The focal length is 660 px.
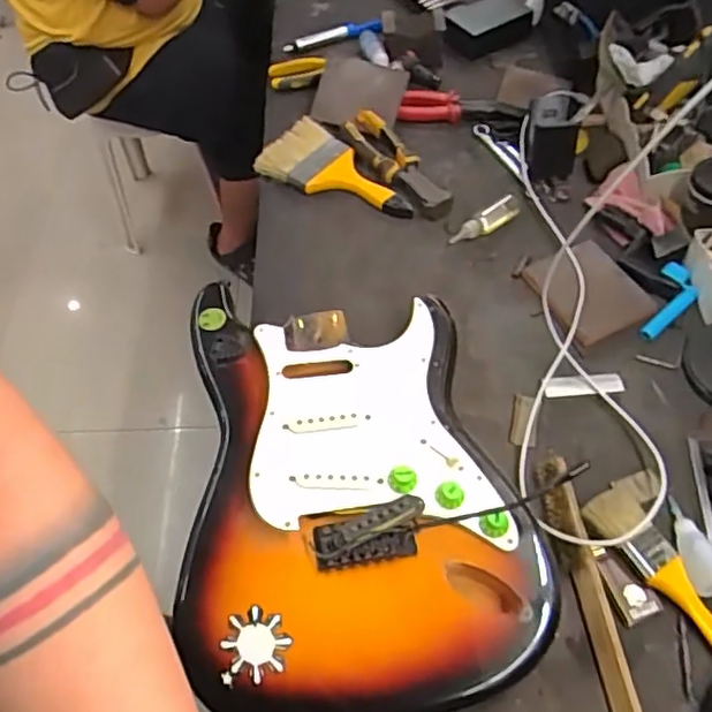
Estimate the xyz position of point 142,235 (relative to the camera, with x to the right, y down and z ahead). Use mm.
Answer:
(-651, -367, 2010)

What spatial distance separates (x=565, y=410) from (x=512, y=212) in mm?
283

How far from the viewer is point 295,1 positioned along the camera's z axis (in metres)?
1.21

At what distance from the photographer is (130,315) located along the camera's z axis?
2.15m

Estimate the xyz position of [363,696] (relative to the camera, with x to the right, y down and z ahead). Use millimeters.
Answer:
(6, 258, 499)

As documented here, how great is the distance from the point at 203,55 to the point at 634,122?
95.9 cm

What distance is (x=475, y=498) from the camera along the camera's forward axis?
1.863 feet

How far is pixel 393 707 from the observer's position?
49.5 centimetres

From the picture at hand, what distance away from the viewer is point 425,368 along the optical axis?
0.64 metres

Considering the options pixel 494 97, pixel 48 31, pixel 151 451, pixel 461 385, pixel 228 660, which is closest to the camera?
pixel 228 660

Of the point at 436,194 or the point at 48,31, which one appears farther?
the point at 48,31

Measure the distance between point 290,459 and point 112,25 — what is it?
43.64 inches

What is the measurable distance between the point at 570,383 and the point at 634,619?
0.762ft

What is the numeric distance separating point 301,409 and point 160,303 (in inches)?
61.42

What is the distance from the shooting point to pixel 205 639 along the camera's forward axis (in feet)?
1.73

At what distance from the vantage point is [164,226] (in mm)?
1973

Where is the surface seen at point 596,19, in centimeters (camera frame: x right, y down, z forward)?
(33.4, -46.9, 91.9)

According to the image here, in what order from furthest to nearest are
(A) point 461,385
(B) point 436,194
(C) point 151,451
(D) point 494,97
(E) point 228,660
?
1. (C) point 151,451
2. (D) point 494,97
3. (B) point 436,194
4. (A) point 461,385
5. (E) point 228,660

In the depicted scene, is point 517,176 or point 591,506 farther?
point 517,176

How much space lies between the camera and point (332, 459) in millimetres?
579

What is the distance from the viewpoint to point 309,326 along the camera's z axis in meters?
0.71

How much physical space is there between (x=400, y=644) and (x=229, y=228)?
4.326 ft

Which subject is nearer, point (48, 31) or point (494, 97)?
point (494, 97)
